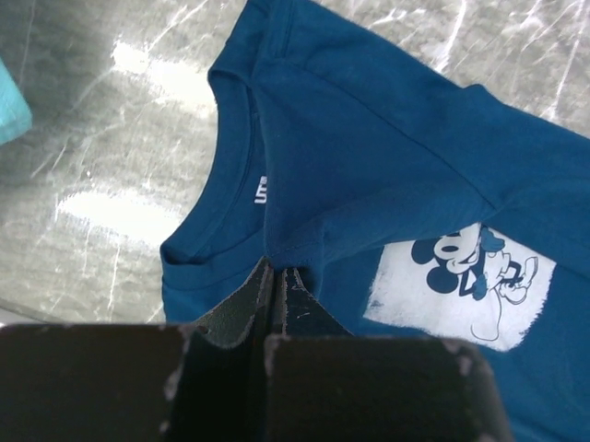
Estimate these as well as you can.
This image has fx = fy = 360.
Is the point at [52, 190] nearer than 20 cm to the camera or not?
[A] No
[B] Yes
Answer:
[A]
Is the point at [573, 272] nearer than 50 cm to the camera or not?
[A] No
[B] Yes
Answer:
[B]
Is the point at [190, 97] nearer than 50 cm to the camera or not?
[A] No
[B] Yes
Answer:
[B]
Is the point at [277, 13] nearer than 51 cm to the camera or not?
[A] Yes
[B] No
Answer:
[A]
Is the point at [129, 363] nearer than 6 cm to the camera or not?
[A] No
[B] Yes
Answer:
[B]
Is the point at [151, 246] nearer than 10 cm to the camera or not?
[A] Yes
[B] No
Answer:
[B]
